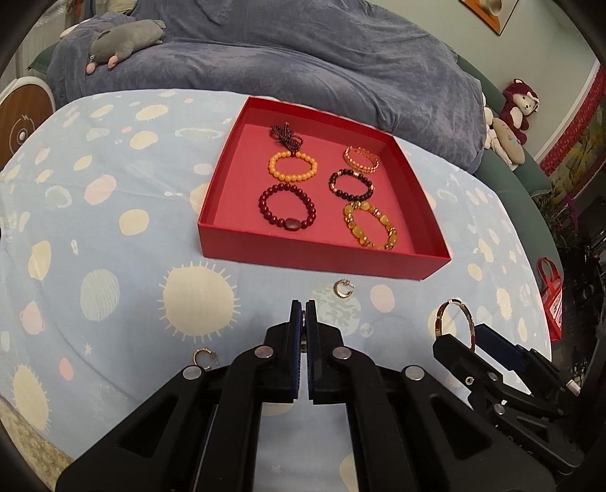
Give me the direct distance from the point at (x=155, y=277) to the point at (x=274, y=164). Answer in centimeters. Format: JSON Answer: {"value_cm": 18.6}
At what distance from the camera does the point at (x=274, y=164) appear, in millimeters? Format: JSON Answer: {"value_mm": 271}
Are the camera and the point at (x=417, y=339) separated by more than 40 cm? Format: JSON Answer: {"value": false}
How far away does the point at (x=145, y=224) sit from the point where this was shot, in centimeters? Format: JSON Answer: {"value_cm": 18.6}
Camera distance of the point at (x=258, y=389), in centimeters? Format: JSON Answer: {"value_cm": 6.5}
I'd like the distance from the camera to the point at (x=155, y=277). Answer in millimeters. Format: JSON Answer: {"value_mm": 166}
